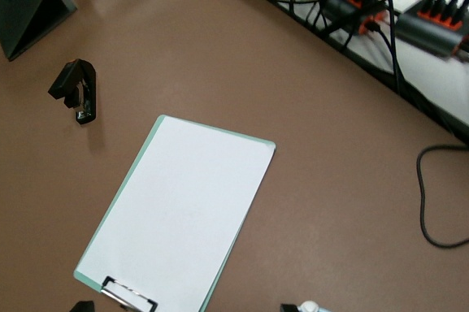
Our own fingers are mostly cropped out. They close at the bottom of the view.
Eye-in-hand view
You're trying to reach the blue marker located at (309, 309). Move left or right? Tell me briefly.
Answer:
It's right for the blue marker located at (309, 309).
Along the tool's pointing axis, how far past the tip is the blue marker located at (309, 309), in cm? Tell me briefly.
Answer:
The blue marker located at (309, 309): 10.1 centimeters.
